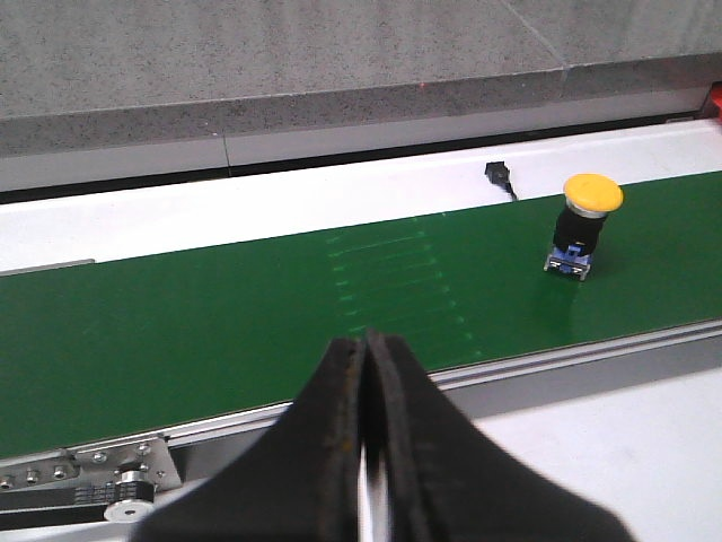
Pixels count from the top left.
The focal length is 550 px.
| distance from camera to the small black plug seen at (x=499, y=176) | 60.9 centimeters. |
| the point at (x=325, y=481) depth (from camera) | 6.5 centimeters. |
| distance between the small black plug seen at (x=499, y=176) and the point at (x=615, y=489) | 33.6 centimeters. |
